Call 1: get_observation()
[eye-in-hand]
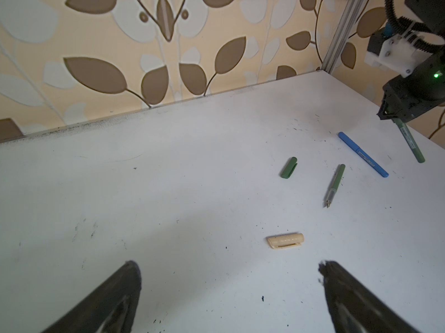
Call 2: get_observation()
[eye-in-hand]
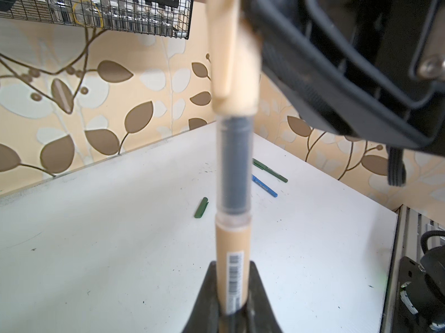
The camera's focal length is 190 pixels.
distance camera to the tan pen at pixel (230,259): 56mm
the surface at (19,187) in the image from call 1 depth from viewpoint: 348mm
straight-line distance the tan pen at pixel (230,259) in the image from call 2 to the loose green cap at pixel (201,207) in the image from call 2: 411mm
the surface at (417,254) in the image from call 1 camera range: 289mm
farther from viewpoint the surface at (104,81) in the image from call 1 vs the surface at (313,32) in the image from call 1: the surface at (313,32) in the image from call 1
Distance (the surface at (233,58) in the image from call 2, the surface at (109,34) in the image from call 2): 567mm
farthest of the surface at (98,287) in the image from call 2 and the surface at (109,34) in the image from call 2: the surface at (109,34) in the image from call 2
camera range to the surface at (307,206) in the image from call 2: 505mm
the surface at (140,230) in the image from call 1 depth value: 306mm
